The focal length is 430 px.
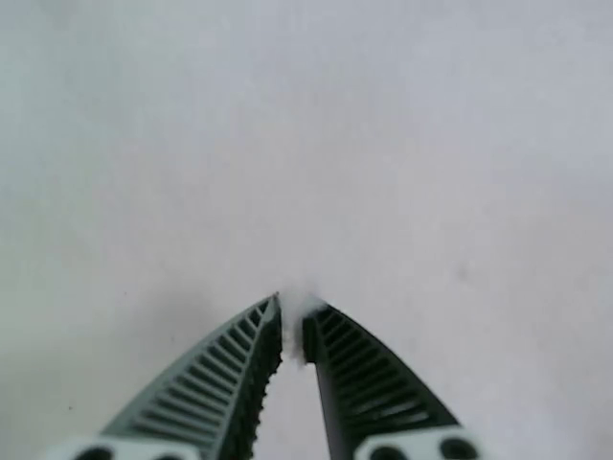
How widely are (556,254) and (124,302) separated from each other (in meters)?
0.150

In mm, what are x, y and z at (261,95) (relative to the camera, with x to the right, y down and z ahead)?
(-12, -44, 147)

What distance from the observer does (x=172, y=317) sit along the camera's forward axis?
0.140 m

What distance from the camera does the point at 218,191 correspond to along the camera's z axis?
0.144 metres

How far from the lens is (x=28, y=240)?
135 mm

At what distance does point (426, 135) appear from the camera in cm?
15.5

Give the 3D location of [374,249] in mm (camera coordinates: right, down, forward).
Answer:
(27, 8, 150)

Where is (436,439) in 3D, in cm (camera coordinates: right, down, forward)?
(2.4, 3.7, 7.5)

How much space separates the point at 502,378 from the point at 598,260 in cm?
5.6

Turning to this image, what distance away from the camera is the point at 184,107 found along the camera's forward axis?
145mm

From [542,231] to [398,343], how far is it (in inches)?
2.62

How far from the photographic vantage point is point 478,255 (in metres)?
0.155

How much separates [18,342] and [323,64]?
0.433ft

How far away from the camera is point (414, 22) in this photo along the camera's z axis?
155 millimetres

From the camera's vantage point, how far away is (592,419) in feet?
0.514

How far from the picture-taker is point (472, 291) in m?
0.154

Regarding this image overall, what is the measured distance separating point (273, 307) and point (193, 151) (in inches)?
2.30

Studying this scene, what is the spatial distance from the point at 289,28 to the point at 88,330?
0.388 ft
